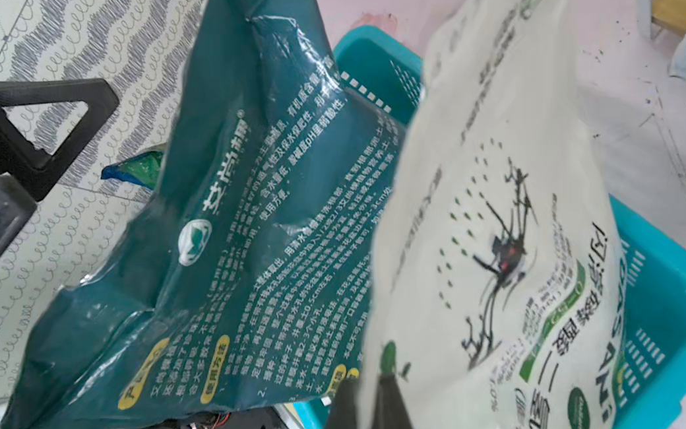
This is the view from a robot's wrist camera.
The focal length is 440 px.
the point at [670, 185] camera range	33 cm.
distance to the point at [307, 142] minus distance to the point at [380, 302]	11 cm.
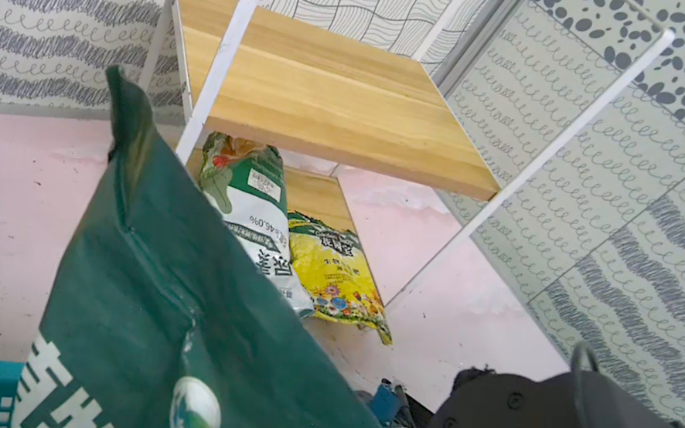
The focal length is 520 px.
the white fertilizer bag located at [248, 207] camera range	51 cm.
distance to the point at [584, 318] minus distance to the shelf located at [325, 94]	39 cm.
